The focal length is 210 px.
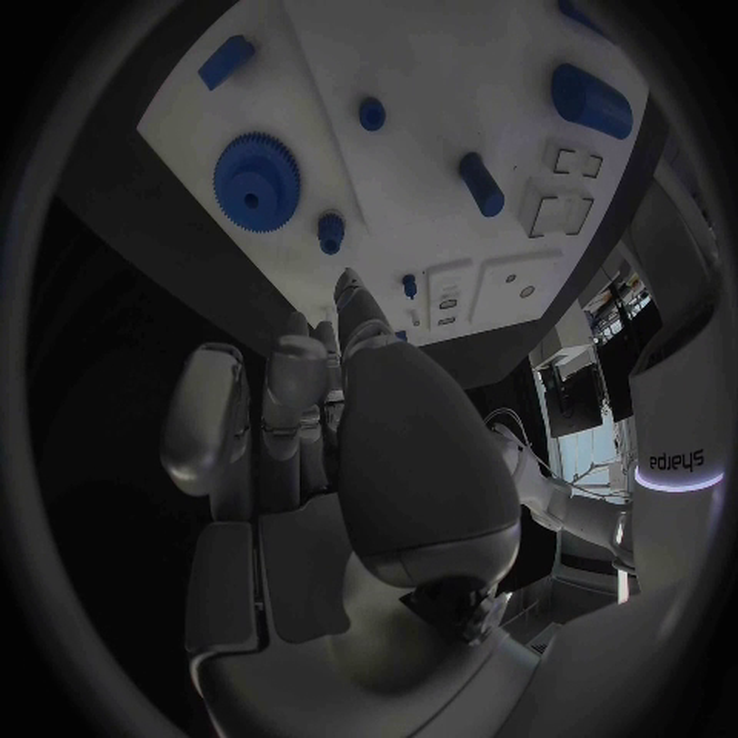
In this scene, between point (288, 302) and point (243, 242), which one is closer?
point (243, 242)

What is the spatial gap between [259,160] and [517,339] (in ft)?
1.60

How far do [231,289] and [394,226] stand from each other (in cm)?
18.4

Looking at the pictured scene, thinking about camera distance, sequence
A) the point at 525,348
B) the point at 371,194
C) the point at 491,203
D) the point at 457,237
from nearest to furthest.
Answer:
the point at 491,203, the point at 371,194, the point at 457,237, the point at 525,348

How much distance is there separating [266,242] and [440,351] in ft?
1.11

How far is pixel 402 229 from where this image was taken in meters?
0.17

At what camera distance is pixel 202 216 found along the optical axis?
12.2 cm

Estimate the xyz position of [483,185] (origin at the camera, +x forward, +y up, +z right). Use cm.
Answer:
(9.0, 8.5, 6.9)

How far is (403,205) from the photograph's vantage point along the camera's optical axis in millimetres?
134

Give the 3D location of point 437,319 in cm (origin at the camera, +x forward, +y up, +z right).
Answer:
(27.7, 5.5, 10.2)

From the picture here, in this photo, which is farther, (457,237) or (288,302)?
(288,302)

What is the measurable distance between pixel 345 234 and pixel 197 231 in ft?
0.45

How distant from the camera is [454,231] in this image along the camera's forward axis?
16.6 cm

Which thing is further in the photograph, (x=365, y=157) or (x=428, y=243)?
(x=428, y=243)

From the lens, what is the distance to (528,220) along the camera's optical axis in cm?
13.2

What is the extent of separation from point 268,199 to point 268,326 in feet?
0.59

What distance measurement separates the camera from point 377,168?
0.11 metres

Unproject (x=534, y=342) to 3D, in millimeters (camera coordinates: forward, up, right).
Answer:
(397, 50, 408)

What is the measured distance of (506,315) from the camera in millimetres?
286

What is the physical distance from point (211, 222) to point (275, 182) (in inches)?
3.10

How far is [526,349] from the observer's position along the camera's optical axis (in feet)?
1.41

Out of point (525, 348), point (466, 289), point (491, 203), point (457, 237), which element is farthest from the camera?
point (525, 348)

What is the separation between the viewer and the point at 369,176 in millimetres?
114
